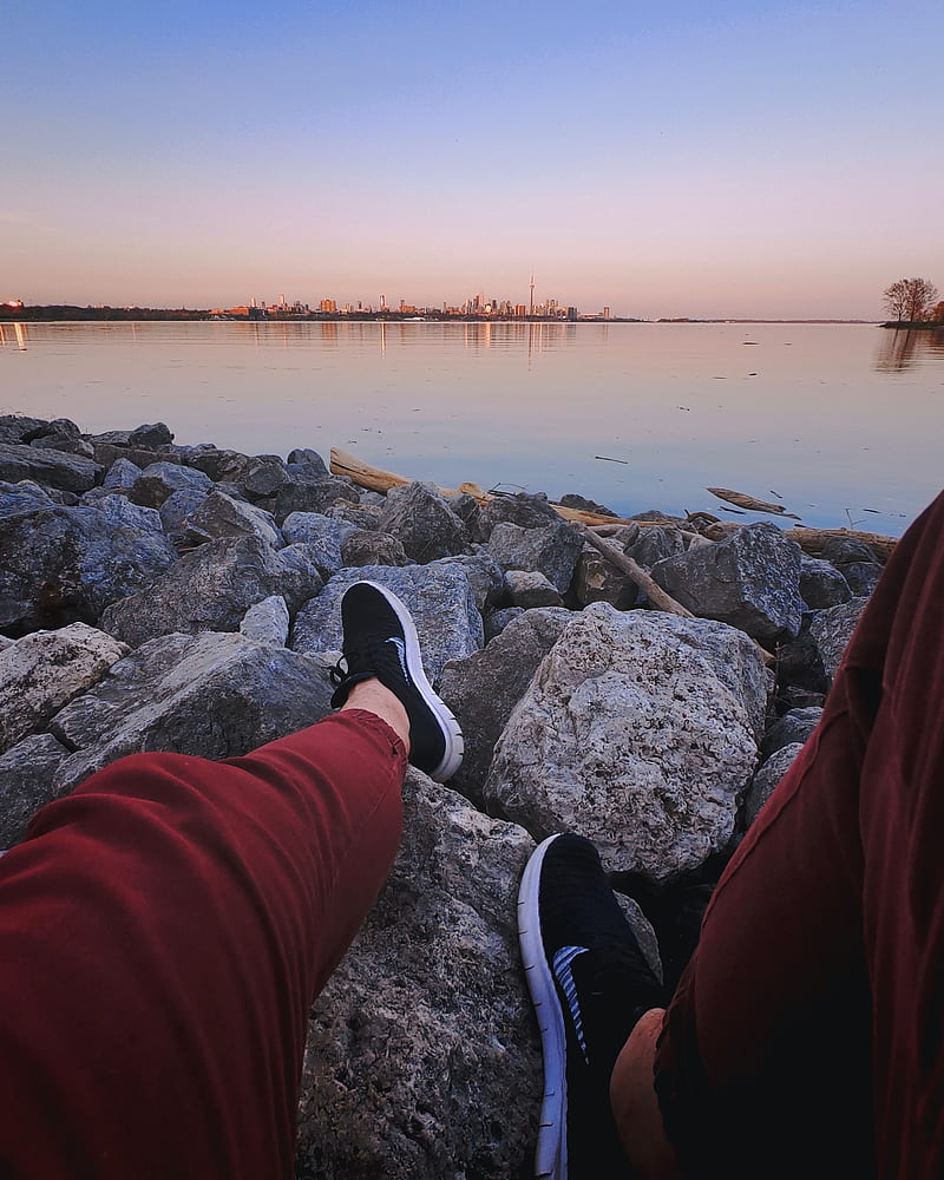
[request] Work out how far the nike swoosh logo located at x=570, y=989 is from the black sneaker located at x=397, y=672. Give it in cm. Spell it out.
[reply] Forty-five centimetres.
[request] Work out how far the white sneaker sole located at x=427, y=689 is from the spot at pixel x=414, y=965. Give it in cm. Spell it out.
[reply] Forty centimetres.
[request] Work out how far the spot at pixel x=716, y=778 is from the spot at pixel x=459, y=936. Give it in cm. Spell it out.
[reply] Thirty-two centimetres.
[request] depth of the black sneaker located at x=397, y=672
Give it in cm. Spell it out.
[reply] Ninety-three centimetres.
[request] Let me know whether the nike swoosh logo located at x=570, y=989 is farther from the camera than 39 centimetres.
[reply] Yes.
